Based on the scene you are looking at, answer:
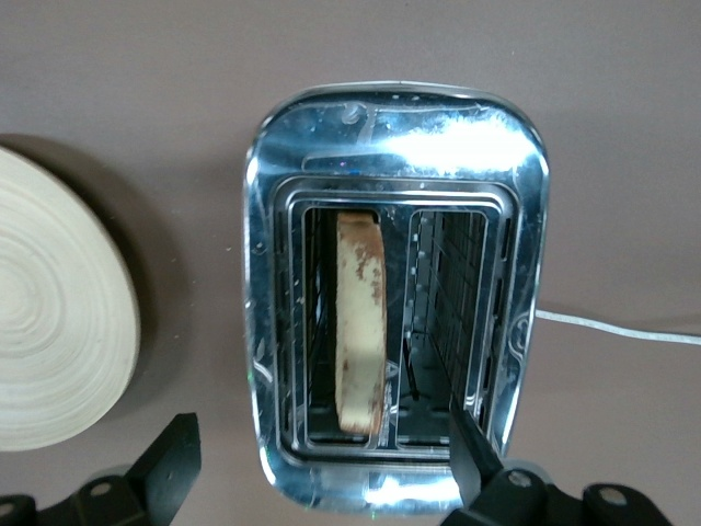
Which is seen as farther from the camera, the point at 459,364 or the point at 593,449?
the point at 593,449

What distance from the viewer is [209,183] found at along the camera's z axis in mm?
381

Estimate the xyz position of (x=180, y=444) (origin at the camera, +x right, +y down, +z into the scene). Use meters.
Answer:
(-0.054, 0.056, 0.132)

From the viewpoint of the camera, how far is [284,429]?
0.807 ft

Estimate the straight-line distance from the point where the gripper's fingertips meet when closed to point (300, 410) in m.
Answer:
0.088

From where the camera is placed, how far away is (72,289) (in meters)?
0.392

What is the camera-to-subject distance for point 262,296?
22.0 cm

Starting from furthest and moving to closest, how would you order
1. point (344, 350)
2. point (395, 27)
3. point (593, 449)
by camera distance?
point (593, 449) → point (395, 27) → point (344, 350)

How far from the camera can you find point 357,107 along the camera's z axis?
0.195m

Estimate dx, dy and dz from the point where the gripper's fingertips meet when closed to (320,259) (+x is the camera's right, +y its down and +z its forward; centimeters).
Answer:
(-0.7, -6.3, 7.1)

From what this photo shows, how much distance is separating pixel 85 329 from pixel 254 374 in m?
0.259

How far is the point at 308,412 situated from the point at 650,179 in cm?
35.3

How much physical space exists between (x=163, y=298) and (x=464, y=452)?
36.2cm

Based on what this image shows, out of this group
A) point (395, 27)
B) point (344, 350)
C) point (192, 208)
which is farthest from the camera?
point (192, 208)

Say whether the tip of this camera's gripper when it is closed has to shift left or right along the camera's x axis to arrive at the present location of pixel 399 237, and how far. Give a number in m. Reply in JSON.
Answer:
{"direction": "right", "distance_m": 0.034}

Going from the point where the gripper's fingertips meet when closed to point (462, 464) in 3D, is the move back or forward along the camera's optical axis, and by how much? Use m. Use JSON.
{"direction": "back", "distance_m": 0.032}

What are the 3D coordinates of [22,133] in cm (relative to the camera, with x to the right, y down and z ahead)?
(-29.2, -11.6, 37.1)

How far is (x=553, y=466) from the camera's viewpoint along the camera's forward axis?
461 millimetres

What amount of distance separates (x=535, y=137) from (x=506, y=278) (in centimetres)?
7.0

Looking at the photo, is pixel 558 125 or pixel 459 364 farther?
pixel 558 125

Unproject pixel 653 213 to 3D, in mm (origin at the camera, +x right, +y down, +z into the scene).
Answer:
(272, -47, 380)

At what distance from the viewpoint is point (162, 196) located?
385 mm

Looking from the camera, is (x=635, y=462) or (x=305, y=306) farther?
(x=635, y=462)

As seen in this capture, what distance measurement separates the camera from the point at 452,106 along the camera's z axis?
7.64 inches

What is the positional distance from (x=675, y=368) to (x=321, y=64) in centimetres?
45.0

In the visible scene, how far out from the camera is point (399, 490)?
0.821ft

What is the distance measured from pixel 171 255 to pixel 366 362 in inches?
11.34
